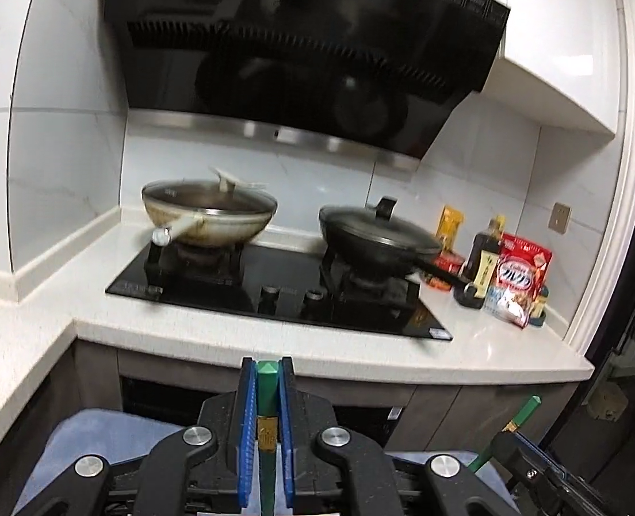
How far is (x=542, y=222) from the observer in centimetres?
112.7

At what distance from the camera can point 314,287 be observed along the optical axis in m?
0.864

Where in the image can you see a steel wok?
(209, 218)

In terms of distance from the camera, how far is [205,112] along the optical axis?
2.961 feet

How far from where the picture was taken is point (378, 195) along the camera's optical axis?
1.140 meters

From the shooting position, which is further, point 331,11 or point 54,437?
point 331,11

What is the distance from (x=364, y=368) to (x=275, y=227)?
0.621 m

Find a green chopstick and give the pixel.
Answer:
(267,454)

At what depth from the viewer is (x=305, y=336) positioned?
2.151ft

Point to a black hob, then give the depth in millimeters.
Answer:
(278,293), 722 millimeters

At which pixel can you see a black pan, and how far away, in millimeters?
(378, 241), 755 millimeters

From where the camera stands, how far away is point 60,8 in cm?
40.6

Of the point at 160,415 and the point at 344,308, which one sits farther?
the point at 344,308

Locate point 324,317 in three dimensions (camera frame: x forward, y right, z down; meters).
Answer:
(0.732, 0.015, 0.123)

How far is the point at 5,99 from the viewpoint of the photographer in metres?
0.367

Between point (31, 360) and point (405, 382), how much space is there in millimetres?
665

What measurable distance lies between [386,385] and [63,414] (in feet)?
2.065

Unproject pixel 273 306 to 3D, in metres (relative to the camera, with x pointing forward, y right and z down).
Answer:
(0.729, -0.091, 0.100)

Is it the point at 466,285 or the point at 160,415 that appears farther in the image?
the point at 160,415

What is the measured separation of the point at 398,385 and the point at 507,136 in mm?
1006

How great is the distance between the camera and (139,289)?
2.129 ft
